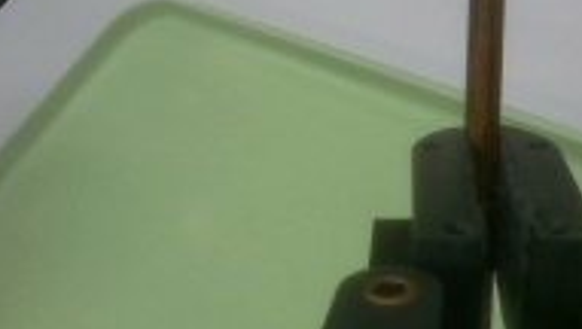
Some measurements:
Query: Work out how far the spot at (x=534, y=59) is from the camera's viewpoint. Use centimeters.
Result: Roughly 27.6 cm from the viewpoint.
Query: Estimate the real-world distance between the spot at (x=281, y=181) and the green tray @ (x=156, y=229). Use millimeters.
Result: About 68 mm.
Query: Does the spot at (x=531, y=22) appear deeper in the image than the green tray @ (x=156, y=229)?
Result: no
